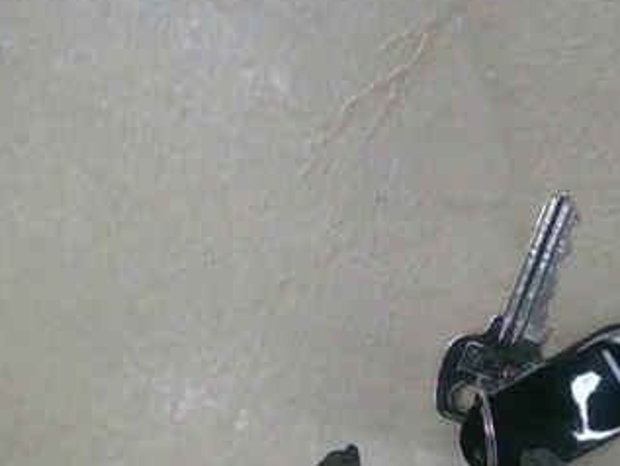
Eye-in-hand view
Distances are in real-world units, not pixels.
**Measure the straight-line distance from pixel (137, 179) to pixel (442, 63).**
0.070 m

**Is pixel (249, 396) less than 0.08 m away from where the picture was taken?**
No

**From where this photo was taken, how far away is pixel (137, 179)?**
0.191 m

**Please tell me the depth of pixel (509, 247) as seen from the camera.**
0.171 m

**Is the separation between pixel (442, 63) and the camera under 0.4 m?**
Yes

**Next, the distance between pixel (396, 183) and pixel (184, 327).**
0.057 m

